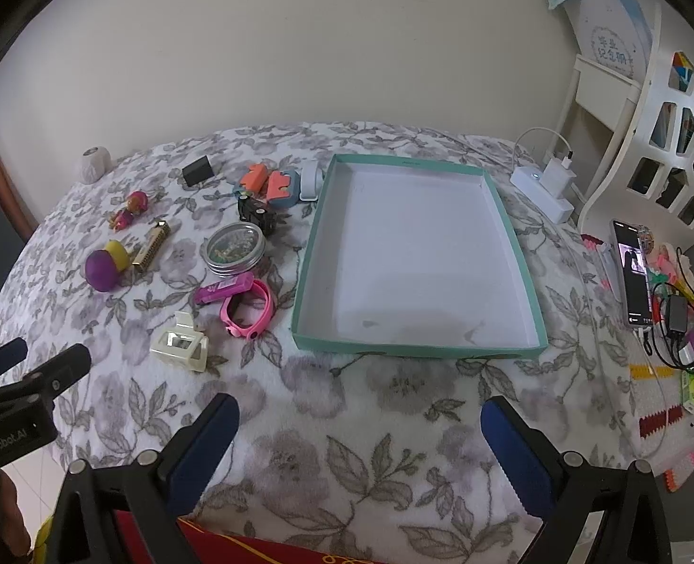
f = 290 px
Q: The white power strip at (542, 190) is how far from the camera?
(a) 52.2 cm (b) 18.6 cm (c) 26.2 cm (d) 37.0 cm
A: d
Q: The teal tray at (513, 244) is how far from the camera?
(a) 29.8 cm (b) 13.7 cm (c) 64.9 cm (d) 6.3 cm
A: a
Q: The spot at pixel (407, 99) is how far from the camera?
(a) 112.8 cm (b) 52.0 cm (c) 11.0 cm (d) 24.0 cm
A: b
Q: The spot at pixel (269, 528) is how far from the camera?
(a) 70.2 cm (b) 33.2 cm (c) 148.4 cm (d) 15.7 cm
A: d
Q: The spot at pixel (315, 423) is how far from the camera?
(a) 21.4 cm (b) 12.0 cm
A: a
